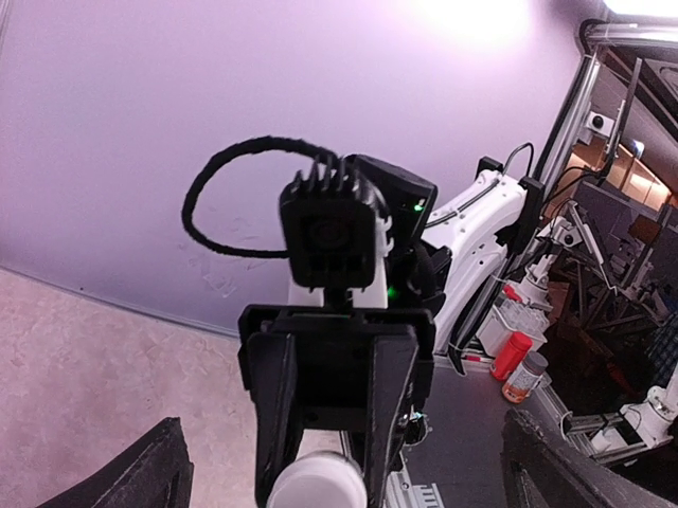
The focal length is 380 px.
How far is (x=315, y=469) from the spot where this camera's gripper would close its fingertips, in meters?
0.021

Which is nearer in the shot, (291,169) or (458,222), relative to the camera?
(458,222)

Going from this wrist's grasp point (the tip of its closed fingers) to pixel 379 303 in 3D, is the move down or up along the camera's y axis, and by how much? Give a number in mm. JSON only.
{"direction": "up", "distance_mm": 26}

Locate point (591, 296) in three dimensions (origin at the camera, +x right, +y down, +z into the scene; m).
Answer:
(2.541, 0.426, 3.184)

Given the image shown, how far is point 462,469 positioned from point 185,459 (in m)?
0.532

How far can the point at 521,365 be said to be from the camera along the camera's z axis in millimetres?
680

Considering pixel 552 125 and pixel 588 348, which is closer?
pixel 552 125

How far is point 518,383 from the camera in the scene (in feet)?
2.214

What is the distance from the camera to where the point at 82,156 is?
499 millimetres

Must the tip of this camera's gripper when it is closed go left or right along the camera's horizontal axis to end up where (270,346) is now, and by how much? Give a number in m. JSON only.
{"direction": "left", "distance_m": 0.032}

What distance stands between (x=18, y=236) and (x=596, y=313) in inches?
159.02

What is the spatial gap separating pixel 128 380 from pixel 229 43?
1.617ft

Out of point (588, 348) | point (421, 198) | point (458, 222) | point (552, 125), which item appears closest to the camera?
point (421, 198)

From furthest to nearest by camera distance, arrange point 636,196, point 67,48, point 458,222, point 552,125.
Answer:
point 636,196 > point 552,125 > point 67,48 > point 458,222

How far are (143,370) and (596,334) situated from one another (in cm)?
377.3

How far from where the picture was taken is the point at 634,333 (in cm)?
260.9

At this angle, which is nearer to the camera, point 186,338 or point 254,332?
point 254,332

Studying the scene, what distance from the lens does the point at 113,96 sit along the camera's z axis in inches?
18.53

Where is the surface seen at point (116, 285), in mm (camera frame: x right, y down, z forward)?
(-414, 56, 606)

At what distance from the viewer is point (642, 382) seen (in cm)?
178.2

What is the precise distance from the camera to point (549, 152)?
607mm

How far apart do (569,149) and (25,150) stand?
38.63 inches

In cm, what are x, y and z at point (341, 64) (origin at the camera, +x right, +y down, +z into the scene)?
(0.2, -28.3, 50.6)

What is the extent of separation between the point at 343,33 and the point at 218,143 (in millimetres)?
251

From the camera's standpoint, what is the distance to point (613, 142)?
48.7 centimetres

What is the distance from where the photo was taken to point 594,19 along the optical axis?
483 mm

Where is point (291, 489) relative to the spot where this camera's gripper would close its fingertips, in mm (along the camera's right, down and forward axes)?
(-16, 20, 3)
